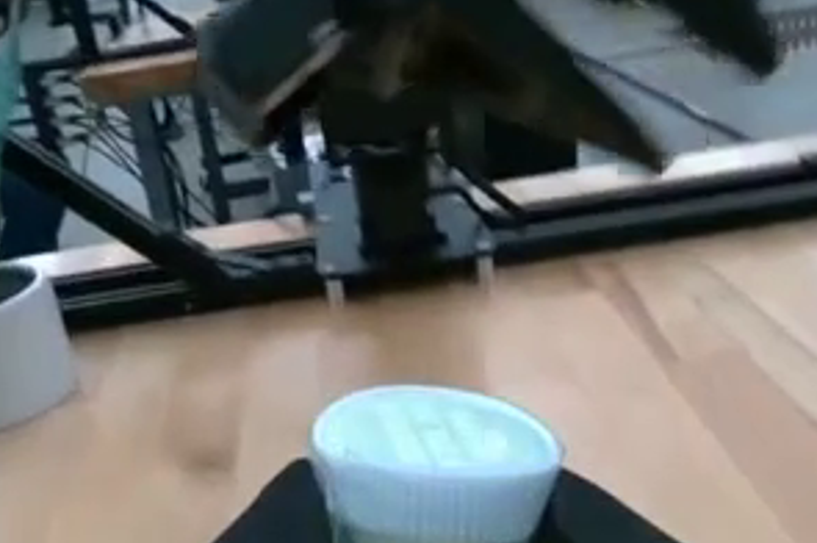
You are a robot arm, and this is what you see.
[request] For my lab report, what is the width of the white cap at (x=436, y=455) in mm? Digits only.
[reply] 24
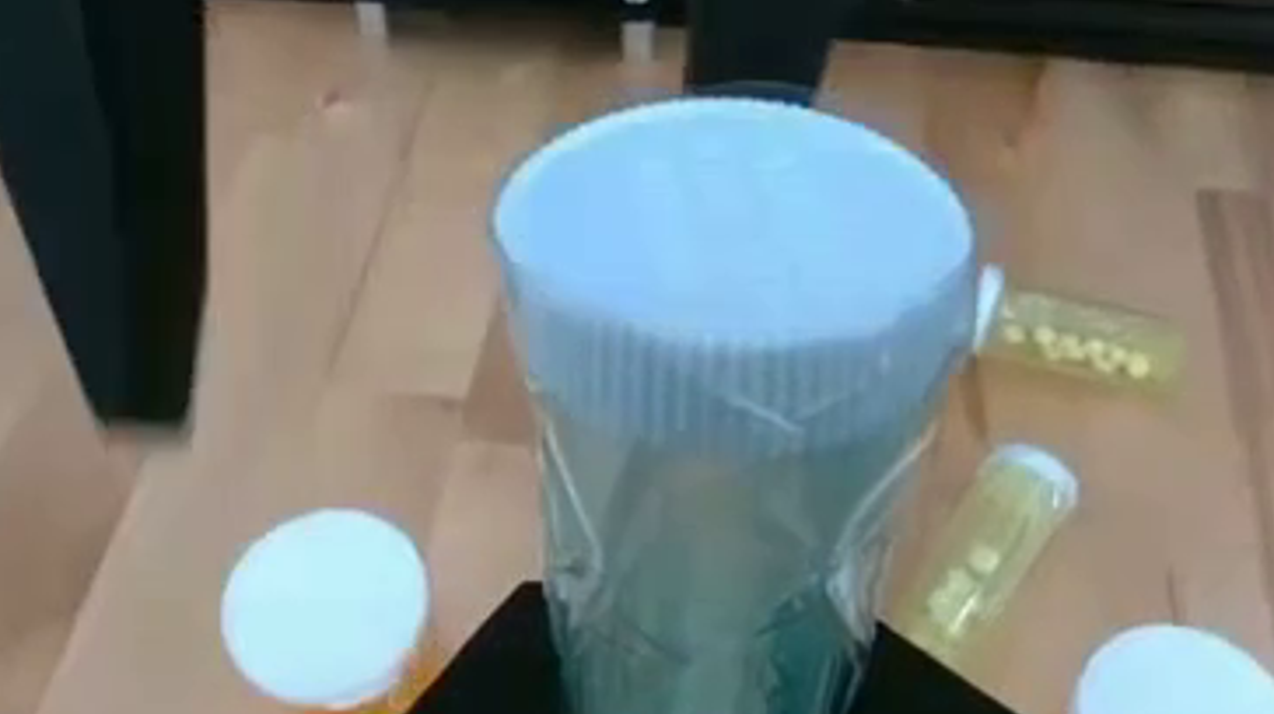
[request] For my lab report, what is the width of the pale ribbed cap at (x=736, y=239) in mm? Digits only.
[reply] 27
